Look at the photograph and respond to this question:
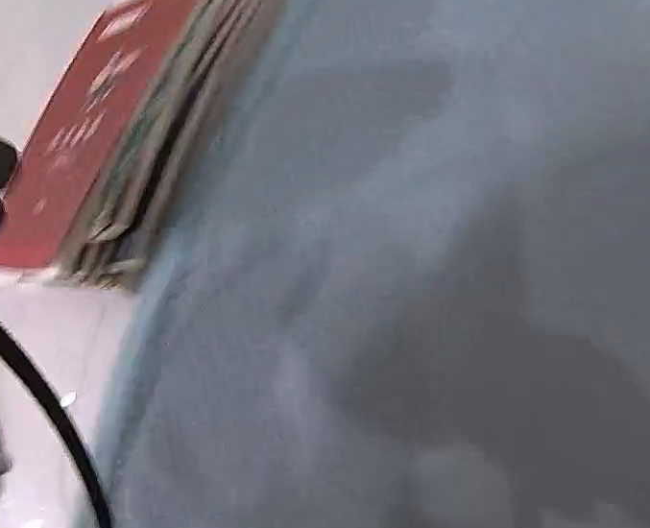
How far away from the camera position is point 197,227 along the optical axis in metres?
0.267

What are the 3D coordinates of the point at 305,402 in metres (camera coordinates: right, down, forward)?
(-0.006, 0.044, 0.185)

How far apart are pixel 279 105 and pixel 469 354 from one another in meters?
0.161

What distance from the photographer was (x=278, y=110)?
26.7 cm

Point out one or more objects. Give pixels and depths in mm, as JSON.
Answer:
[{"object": "cloth", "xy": [585, 313], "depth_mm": 140}]

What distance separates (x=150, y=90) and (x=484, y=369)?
23.7 centimetres

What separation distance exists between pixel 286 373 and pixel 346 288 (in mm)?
34

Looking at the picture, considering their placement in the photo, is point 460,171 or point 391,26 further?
point 391,26

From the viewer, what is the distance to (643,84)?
0.520ft

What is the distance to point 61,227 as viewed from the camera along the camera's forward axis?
29.0 centimetres

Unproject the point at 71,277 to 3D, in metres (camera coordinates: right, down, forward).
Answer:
(-0.135, 0.001, 0.297)

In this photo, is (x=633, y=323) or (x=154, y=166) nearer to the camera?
(x=633, y=323)

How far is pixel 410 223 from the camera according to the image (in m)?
0.190

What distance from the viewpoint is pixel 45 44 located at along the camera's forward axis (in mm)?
1289

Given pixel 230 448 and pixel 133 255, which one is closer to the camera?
pixel 230 448

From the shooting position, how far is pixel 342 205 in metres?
0.213

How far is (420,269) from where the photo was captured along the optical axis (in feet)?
0.587

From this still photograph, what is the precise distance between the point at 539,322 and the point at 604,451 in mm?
39
